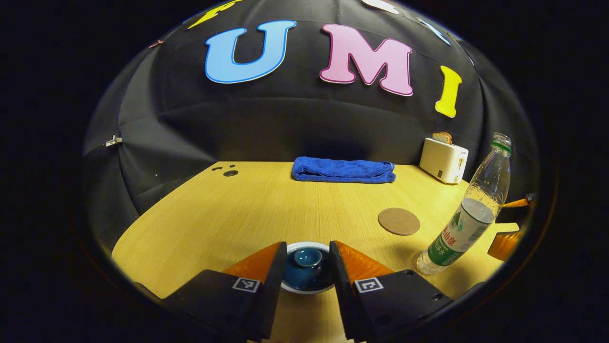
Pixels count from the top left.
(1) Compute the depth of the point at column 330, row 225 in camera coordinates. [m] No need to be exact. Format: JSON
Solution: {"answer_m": 0.26}
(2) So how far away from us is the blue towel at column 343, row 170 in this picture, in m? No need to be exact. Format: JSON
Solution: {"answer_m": 0.49}
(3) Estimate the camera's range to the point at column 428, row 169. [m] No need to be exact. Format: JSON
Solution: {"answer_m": 0.49}
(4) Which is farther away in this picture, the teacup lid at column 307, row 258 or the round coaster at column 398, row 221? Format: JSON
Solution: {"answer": "round coaster"}
